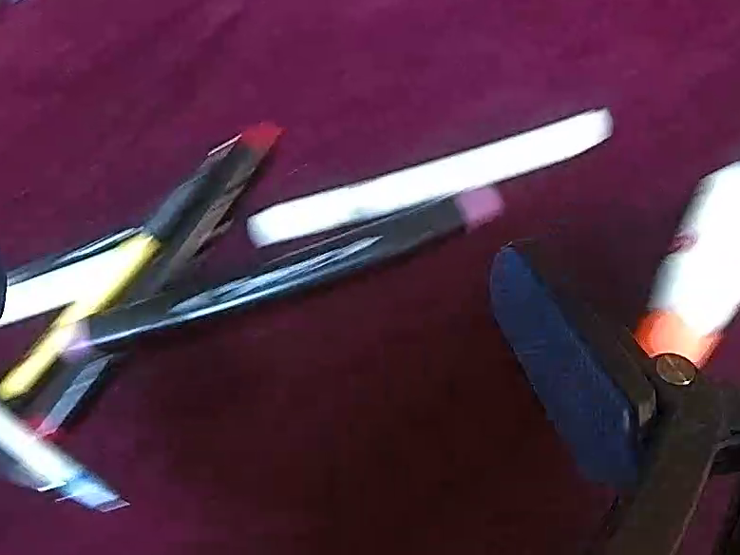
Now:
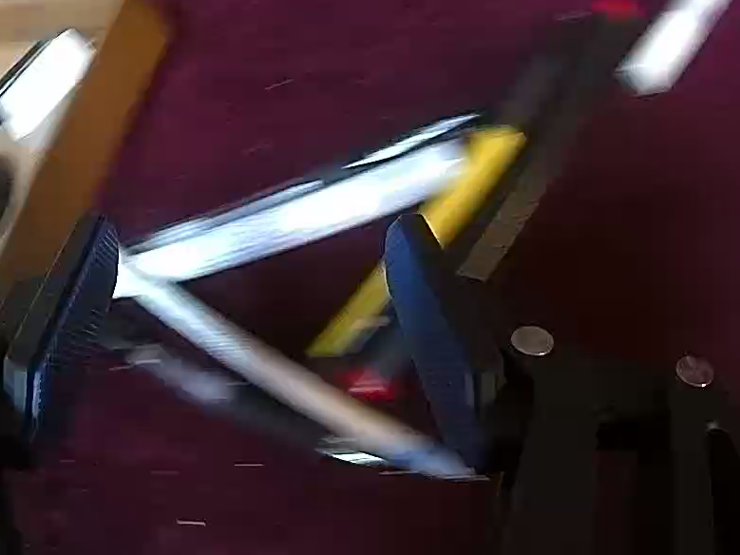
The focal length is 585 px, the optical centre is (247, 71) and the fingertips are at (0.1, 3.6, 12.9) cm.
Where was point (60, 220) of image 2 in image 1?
out of view
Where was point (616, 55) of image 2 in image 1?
[246, 177]
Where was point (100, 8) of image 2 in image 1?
out of view
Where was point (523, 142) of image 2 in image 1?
[156, 248]
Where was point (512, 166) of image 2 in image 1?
[142, 269]
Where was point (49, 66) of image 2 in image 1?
out of view
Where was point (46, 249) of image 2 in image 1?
out of view
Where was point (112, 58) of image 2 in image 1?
out of view
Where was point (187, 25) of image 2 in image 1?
out of view
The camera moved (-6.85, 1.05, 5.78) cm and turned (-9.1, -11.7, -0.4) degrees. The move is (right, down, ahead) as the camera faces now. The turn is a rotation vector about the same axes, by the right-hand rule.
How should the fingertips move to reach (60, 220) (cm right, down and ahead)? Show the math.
In image 1: out of view, so can't triangulate
Depth by eye ≈ 21.9 cm
Right of the camera ≈ -7.4 cm
Down from the camera ≈ 5.9 cm
Offset = (right, down, depth) - fingertips = (-7.4, 5.9, 21.9) - (0.1, 3.6, 12.9) = (-7.5, 2.3, 9.0) cm
Would closing now pinch that exact spot? no
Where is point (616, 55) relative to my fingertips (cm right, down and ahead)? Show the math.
In image 1: (246, 177)
Lens distortion: too large to triangulate
Depth by eye ≈ 15.5 cm
Right of the camera ≈ 11.4 cm
Down from the camera ≈ -0.5 cm
Offset = (right, down, depth) - fingertips = (11.4, -0.5, 15.5) - (0.1, 3.6, 12.9) = (11.3, -4.1, 2.6) cm
Would closing now pinch that exact spot? no
